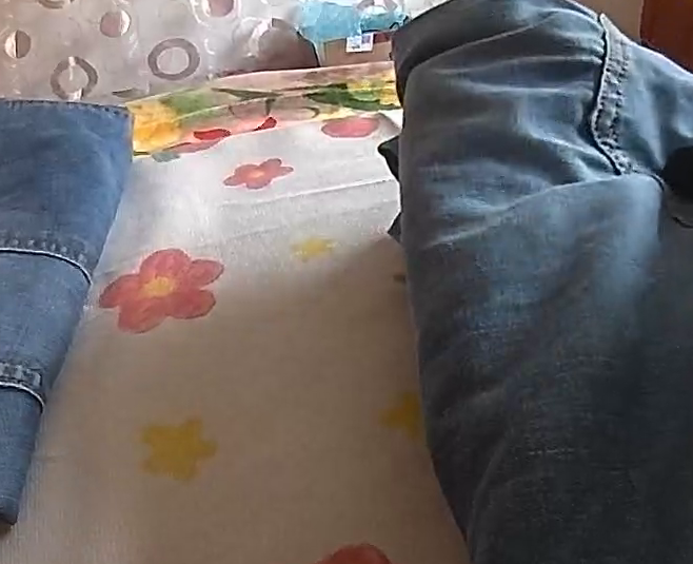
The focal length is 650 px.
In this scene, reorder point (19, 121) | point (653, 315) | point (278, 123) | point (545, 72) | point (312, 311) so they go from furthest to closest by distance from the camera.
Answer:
point (278, 123)
point (19, 121)
point (312, 311)
point (545, 72)
point (653, 315)

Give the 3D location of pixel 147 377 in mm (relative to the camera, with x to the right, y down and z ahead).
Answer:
(-72, 31, 226)

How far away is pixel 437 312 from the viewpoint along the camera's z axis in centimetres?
15.3

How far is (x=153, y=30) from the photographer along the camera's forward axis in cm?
189.3

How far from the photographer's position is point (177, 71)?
6.485 ft

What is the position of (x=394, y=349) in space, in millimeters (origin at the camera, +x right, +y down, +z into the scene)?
(17, 23, 224)

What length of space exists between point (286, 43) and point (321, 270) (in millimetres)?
1890

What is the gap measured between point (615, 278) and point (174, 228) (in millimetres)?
224

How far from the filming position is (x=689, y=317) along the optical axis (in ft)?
0.43

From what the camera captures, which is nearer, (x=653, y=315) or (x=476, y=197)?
(x=653, y=315)

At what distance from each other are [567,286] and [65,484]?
16.3 centimetres

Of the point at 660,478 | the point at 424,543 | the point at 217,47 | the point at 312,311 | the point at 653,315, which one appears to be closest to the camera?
the point at 660,478

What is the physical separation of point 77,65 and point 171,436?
2.04 metres

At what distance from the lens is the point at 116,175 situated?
331mm

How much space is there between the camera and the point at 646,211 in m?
0.16

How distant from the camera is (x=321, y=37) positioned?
1.87 metres

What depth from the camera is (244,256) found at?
282 millimetres

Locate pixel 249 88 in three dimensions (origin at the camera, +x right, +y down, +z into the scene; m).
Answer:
(-0.225, -0.421, 1.370)

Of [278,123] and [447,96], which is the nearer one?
[447,96]

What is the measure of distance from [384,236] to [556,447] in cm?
17.8

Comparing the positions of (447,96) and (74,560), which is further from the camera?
(447,96)

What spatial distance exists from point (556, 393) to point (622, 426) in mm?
15

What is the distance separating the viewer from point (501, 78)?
0.20 meters
